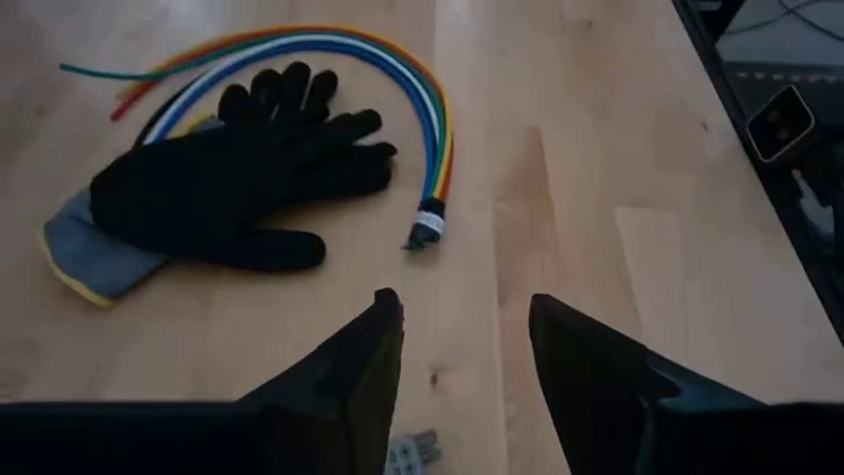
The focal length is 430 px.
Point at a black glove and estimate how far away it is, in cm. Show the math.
Pixel: (182, 195)
Endpoints: (155, 251), (373, 112)
Apparent span = sqrt((373 - 155)^2 + (251 - 112)^2) = 259 px
Physical span ≈ 16.4 cm
Distance = focal length * physical span / apparent span = 430 * 16.4 / 259 = 27.2 cm
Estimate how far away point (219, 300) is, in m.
0.259
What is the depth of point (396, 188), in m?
0.307
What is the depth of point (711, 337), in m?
0.256
